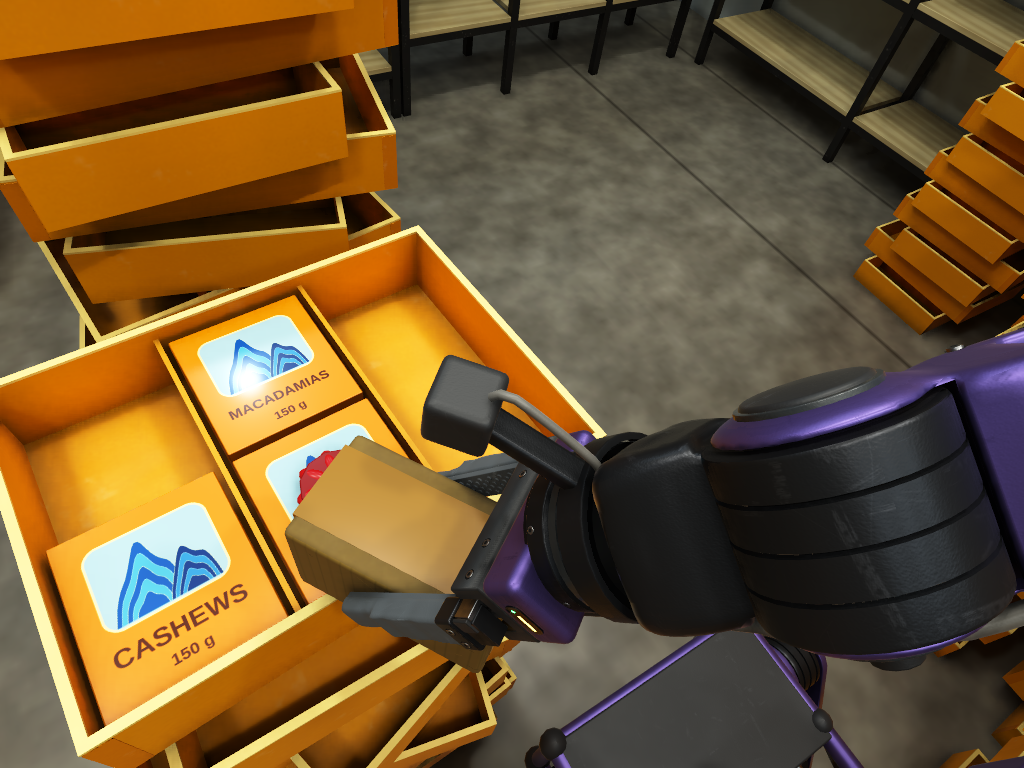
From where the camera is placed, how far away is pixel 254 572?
435 mm

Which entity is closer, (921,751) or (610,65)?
(921,751)

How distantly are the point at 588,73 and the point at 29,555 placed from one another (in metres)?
2.858

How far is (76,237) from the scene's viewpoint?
0.692m

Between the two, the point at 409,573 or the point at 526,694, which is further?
the point at 526,694

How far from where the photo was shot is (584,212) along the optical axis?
222.7 centimetres

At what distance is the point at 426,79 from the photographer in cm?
262.7

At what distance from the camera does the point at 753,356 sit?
191.2 cm

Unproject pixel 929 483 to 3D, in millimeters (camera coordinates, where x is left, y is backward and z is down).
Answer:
(-100, -155, 24)

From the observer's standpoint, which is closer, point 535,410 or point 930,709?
point 535,410

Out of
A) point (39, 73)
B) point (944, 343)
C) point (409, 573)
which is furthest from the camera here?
point (944, 343)

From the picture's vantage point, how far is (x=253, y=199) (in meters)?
0.726

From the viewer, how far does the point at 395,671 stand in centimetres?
47.2

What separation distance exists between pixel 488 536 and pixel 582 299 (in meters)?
1.749

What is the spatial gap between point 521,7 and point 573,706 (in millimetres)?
2353

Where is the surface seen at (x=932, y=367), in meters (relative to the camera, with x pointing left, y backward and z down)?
(-0.120, -0.186, -0.005)

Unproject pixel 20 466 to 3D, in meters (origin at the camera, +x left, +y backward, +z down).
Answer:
(0.374, -0.495, 0.063)

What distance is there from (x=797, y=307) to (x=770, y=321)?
127 mm

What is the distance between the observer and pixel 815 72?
2.595m

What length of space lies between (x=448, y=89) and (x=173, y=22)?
7.457 feet

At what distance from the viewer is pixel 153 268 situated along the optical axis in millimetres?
710

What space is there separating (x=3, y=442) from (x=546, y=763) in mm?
737

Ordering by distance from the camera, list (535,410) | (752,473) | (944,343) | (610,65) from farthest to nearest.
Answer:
(610,65) > (944,343) > (535,410) > (752,473)
